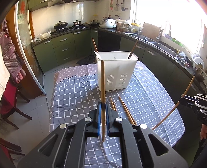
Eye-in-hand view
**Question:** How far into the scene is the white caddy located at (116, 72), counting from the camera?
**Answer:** ~27.8 centimeters.

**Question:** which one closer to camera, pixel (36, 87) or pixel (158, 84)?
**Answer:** Pixel (158, 84).

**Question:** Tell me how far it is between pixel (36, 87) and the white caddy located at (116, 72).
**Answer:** ~132.3 centimeters.

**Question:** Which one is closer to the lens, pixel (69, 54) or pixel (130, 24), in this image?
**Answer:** Pixel (130, 24).

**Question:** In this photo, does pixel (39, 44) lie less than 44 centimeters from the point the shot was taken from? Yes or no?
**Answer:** No.

